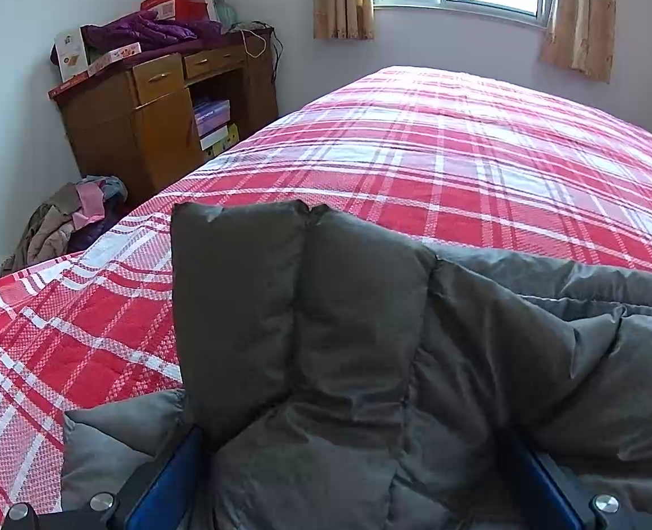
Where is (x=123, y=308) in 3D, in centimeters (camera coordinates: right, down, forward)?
(-12.3, 2.1, 18.3)

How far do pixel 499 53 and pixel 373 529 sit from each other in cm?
206.6

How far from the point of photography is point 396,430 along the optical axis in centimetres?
8.3

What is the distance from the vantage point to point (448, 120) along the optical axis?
0.439 m

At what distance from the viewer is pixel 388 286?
3.59 inches

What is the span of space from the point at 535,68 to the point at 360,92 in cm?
150.7

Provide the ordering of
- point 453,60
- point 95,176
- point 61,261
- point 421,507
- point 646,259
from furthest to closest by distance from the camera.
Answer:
point 453,60 → point 95,176 → point 61,261 → point 646,259 → point 421,507

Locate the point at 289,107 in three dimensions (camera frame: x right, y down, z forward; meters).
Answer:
(-0.245, -1.024, 2.067)

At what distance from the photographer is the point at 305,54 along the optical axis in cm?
182.1

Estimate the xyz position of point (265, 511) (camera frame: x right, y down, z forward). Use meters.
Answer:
(-0.017, 0.062, 0.072)

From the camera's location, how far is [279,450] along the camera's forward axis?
81mm

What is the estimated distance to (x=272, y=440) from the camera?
0.084 m

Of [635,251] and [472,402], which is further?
[635,251]

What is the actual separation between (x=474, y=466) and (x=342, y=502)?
4.2cm

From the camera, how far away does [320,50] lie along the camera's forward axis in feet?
5.853

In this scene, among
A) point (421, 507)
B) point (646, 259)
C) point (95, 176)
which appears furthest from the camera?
point (95, 176)

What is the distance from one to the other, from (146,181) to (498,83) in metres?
1.323

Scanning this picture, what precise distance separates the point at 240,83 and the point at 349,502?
2.003m

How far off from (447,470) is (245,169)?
30.8 centimetres

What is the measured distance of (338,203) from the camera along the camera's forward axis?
0.810 feet

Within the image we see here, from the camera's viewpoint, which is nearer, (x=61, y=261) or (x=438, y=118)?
(x=61, y=261)

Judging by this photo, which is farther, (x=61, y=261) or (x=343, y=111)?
(x=343, y=111)

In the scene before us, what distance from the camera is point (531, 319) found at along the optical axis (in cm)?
8.6
